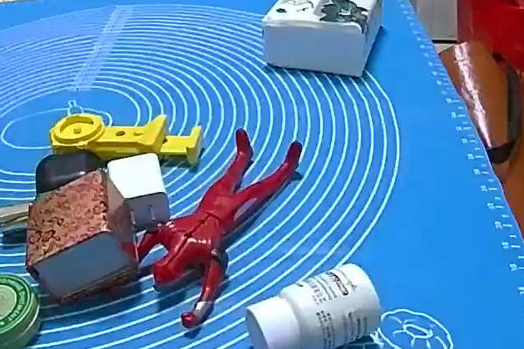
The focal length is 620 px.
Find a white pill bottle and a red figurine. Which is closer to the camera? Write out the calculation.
White pill bottle: pixel (311, 312), depth ≈ 29.1 cm
Red figurine: pixel (216, 222), depth ≈ 36.4 cm
Comparison: 29.1 < 36.4
Closer: white pill bottle
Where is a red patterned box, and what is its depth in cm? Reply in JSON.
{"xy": [79, 238], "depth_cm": 32.0}
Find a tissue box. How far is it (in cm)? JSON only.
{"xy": [324, 22], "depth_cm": 50.8}
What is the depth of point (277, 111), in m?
0.494
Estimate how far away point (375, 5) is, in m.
0.557
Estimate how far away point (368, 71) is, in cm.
54.2
